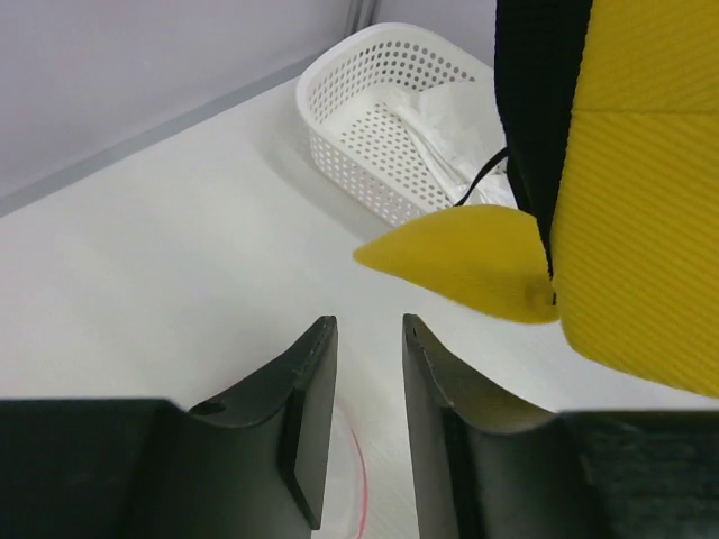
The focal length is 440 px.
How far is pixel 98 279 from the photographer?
398mm

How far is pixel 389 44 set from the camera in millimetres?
543

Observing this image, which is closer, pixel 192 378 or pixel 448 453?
pixel 448 453

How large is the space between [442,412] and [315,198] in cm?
44.0

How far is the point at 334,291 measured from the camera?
1.453 ft

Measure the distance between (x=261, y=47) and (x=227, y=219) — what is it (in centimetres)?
24.3

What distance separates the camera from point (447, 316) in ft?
1.501

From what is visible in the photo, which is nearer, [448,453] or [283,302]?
[448,453]

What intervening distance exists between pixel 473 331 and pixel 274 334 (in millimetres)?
202

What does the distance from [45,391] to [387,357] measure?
0.943 ft

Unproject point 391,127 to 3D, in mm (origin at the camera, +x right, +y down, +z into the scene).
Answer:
(34, -183, 561)

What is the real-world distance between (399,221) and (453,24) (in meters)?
0.285

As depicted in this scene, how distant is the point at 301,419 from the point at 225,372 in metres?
0.335

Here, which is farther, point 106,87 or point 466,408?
point 106,87

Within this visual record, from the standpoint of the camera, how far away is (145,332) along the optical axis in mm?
385

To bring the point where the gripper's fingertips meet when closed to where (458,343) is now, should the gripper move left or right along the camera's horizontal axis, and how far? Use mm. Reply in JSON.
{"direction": "right", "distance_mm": 94}

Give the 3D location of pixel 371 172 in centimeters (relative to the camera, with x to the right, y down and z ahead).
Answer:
(0.6, -9.3, 41.5)

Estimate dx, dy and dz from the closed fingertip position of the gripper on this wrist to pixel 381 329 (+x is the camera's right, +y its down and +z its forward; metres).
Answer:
(0.015, 0.039, 0.285)

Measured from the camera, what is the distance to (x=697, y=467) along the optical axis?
30mm

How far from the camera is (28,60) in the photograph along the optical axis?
361 mm

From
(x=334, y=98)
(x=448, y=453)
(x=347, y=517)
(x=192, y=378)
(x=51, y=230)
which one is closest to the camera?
(x=448, y=453)

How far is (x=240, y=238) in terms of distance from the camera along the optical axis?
1.470 feet

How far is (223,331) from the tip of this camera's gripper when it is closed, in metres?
0.285

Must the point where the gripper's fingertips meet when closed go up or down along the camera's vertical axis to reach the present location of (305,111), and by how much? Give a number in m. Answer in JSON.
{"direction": "up", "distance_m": 0.175}

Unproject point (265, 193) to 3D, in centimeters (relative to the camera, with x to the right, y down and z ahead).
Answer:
(-10.9, -8.4, 48.0)

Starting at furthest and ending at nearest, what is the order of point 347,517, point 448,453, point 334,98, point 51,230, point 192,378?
point 334,98
point 51,230
point 192,378
point 347,517
point 448,453

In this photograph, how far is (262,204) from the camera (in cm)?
47.2
